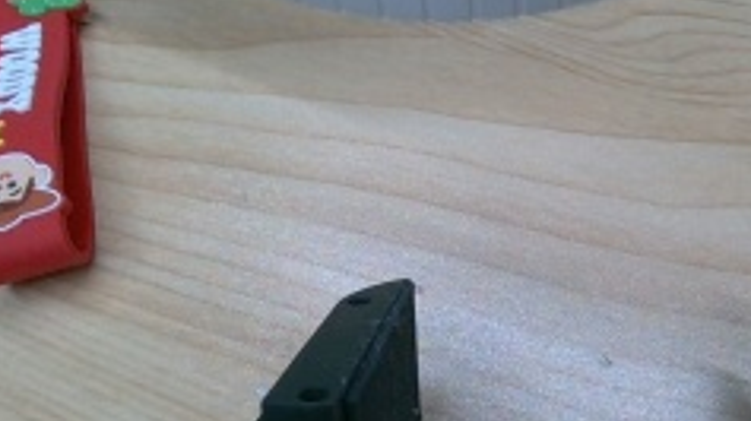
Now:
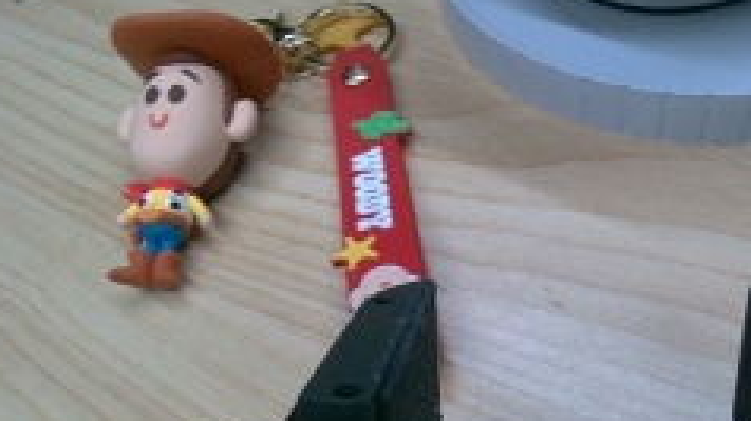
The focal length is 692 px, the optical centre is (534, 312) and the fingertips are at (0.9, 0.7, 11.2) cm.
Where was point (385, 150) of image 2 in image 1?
[44, 27]
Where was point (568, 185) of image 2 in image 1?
[271, 67]
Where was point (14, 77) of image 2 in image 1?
out of view
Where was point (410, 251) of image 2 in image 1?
[46, 138]
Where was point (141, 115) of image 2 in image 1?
out of view
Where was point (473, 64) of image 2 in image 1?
out of view
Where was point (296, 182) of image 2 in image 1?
out of view
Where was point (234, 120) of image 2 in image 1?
out of view
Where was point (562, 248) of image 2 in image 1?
[252, 135]
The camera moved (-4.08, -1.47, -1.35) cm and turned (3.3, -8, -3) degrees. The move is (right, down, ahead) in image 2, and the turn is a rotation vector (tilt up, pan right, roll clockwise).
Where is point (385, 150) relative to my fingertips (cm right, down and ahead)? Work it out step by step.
In image 1: (44, 27)
Lens distortion: small
Without the rotation = (44, 27) rotated by (-3.3, 8, 3) degrees = (198, 73)
Shift in x = 198 − 385 = -187 px
Pixels from centre = 198 − 534 = -336 px
Depth = (focal length × move right − pixels from centre × move ahead) / shift = (692 × (-4.08) − (-336) × (-1.35)) / (-187) = (-2823.36 − 453.6) / (-187) = -3276.96 / (-187) = 17.5 cm
Right of the camera = (x − centre x) × depth / focal length = (385 − 534) × 17.5 / 692 = -3.8 cm
Down from the camera = (y − centre y) × depth / focal length = (150 − 312) × 17.5 / 692 = -4.1 cm
Offset = (right, down, depth) − fingertips = (-3.8, -4.1, 17.5) − (0.9, 0.7, 11.2) = (-4.7, -4.8, 6.3) cm
Would closing now pinch that exact spot? no
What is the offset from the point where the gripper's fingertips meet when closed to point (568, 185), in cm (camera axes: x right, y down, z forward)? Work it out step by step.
In image 1: (271, 67)
Lens distortion: small
Without the rotation = (271, 67) rotated by (-3.3, 8, 3) degrees = (392, 110)
Shift in x = 392 − 568 = -176 px
Pixels from centre = 392 − 534 = -142 px
Depth = (focal length × move right − pixels from centre × move ahead) / shift = (692 × (-4.08) − (-142) × (-1.35)) / (-176) = (-2823.36 − 191.7) / (-176) = -3015.06 / (-176) = 17.1 cm
Right of the camera = (x − centre x) × depth / focal length = (568 − 534) × 17.1 / 692 = 0.8 cm
Down from the camera = (y − centre y) × depth / focal length = (185 − 312) × 17.1 / 692 = -3.1 cm
Offset = (right, down, depth) − fingertips = (0.8, -3.1, 17.1) − (0.9, 0.7, 11.2) = (-0.1, -3.8, 5.9) cm
Would closing now pinch that exact spot? no
